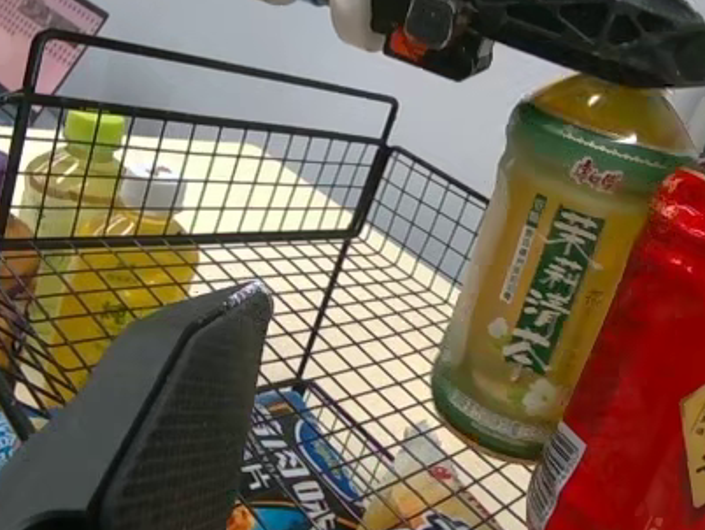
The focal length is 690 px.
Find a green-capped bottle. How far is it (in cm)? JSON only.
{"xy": [593, 144], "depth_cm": 19.4}
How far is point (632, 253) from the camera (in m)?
0.182
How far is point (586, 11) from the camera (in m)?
0.185
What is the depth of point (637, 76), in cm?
19.3
